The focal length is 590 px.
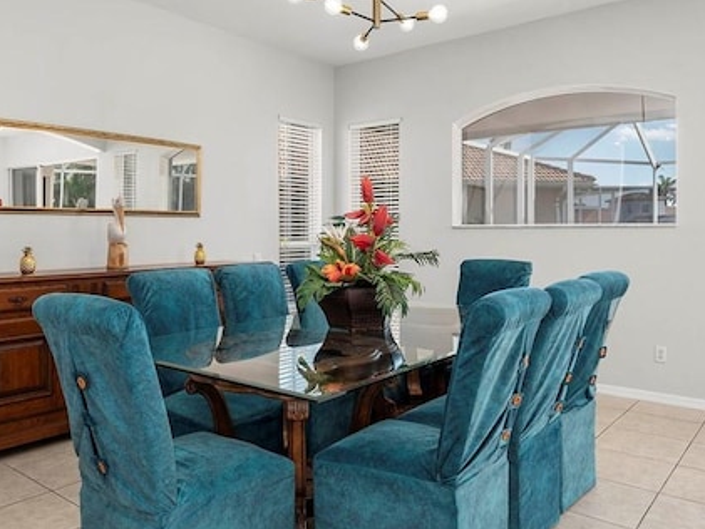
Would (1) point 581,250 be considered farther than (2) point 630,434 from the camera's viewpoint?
Yes

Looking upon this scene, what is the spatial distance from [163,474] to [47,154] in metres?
3.08

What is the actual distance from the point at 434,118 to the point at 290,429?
414cm

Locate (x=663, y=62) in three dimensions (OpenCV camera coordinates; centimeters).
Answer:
(231, -150, 446)

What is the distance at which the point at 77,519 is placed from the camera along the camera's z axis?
2.64m

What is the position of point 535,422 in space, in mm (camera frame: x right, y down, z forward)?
(702, 610, 2341)

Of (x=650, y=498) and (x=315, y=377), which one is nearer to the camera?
(x=315, y=377)

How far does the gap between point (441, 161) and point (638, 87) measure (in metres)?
1.75

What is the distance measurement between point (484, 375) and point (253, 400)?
1321 mm

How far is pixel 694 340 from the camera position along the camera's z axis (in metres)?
4.41

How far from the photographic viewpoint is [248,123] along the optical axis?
541 centimetres

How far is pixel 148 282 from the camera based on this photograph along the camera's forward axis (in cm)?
299

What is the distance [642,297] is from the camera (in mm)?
4612

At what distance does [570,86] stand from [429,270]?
2.03 metres

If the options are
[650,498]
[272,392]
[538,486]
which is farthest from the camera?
[650,498]

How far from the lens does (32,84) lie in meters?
3.85

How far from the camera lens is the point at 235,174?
17.4ft

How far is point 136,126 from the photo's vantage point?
449 centimetres

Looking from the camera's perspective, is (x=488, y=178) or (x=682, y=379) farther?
(x=488, y=178)

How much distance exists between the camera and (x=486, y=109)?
5367mm

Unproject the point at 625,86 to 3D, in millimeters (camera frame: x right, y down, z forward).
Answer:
(2109, -1385, 4642)

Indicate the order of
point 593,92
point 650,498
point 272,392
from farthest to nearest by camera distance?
point 593,92
point 650,498
point 272,392

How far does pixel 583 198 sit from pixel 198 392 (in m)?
3.70
